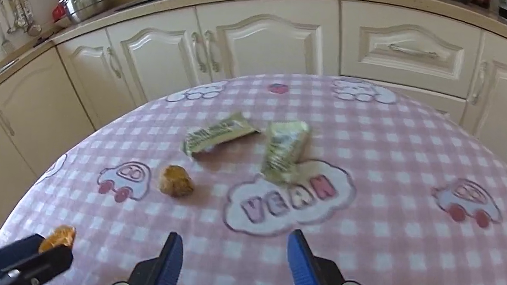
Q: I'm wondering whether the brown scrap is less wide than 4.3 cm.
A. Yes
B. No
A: A
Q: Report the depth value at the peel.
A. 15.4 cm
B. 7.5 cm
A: A
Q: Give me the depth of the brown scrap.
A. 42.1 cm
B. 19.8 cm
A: B
